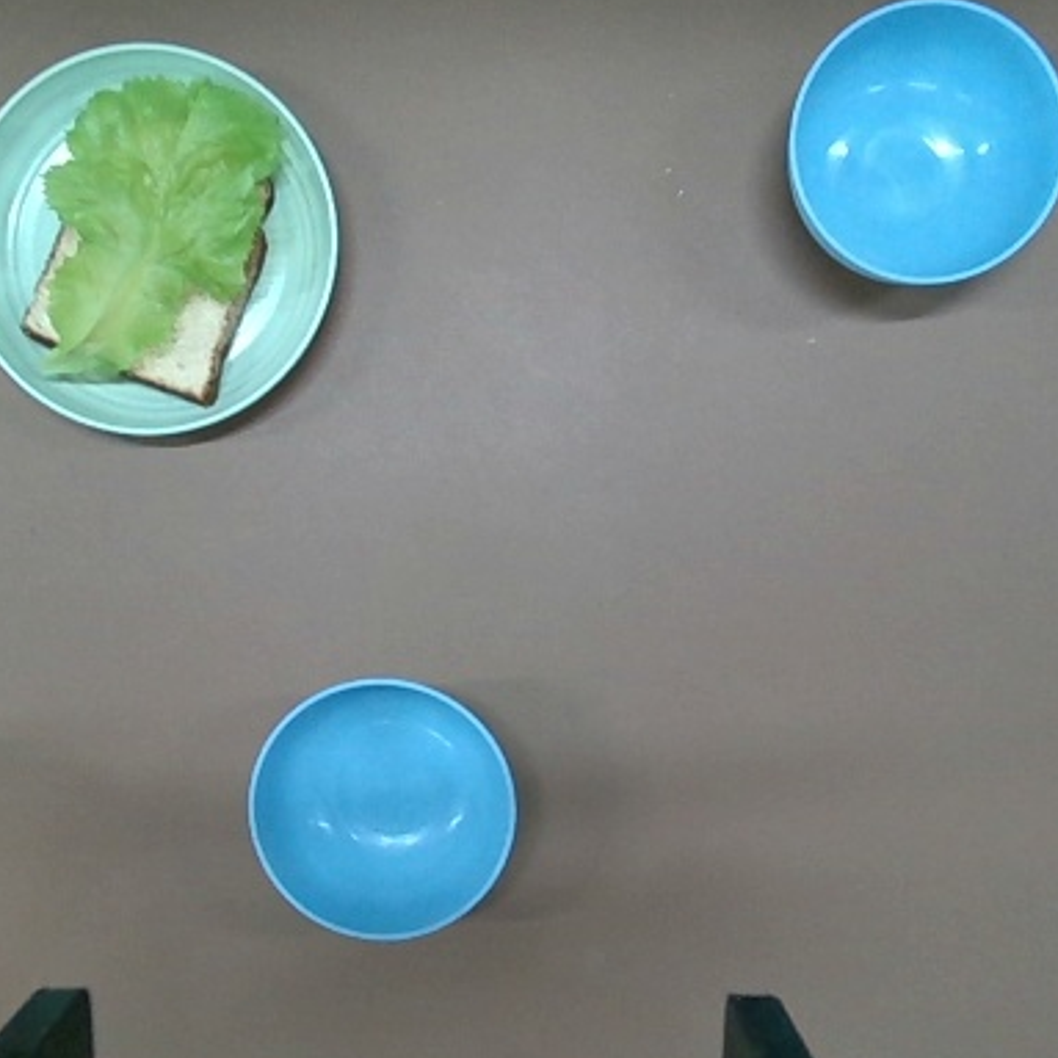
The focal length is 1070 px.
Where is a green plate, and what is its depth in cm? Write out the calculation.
Pixel: (9, 227)
Edges: (8, 102), (283, 377)
Apparent span = sqrt((283 - 8)**2 + (377 - 102)**2) = 389 px
Real span ~ 20.0 cm
Depth = focal length * real span / apparent span = 1070 * 20.0 / 389 = 55.0 cm
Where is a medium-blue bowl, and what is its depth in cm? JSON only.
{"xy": [929, 117], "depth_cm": 54.7}
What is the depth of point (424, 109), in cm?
56.2
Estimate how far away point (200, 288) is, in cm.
55.1
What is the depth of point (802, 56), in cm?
55.5
